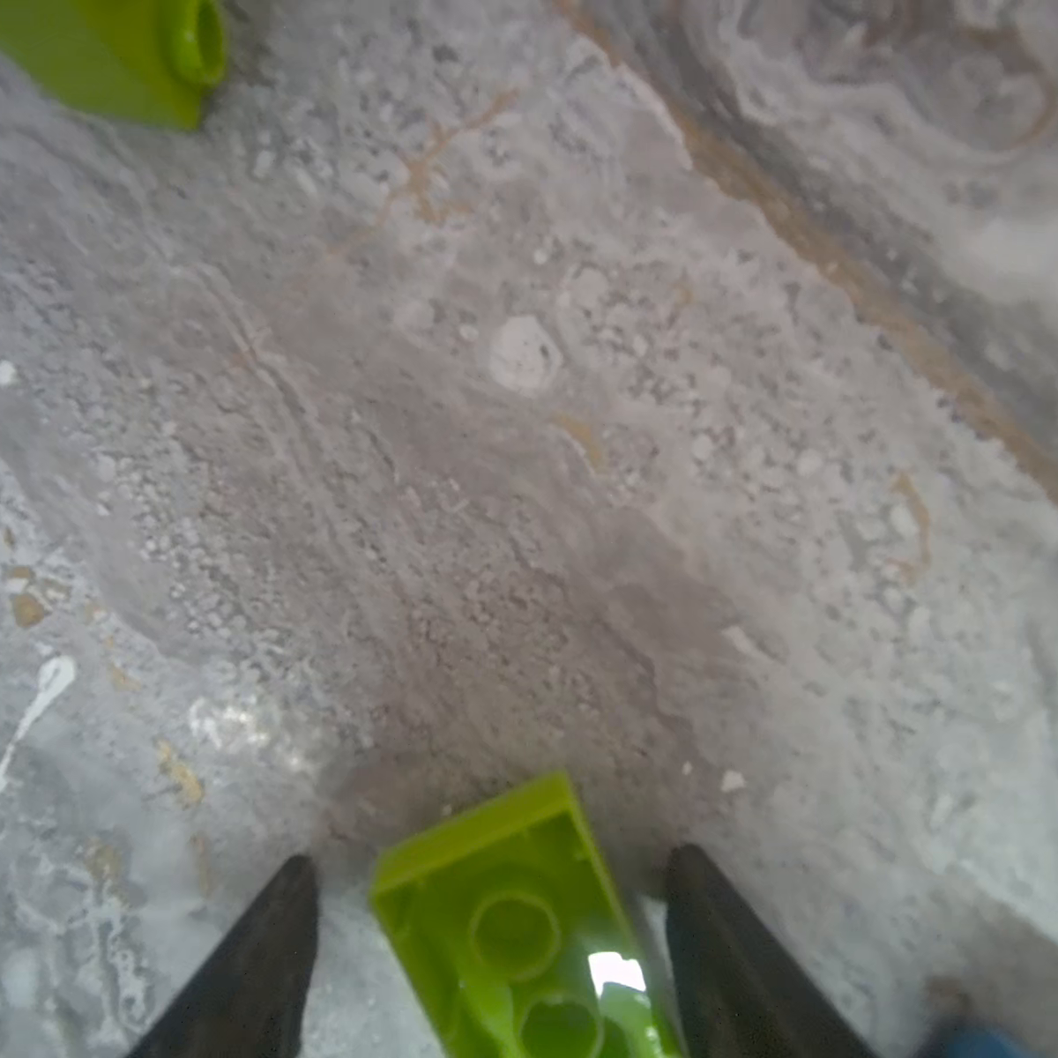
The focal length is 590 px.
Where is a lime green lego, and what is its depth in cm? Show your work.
Pixel: (495, 901)
Opposite edges: (419, 998), (622, 911)
Size in the image = √((622 − 419)² + (998 − 911)²) = 221 px
Real size ≈ 3.2 cm
Distance = focal length × real size / size in the image = 590 × 3.2 / 221 = 8.5 cm
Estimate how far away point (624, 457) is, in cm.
8.8
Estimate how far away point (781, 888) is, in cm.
9.6
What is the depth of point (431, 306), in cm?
8.5
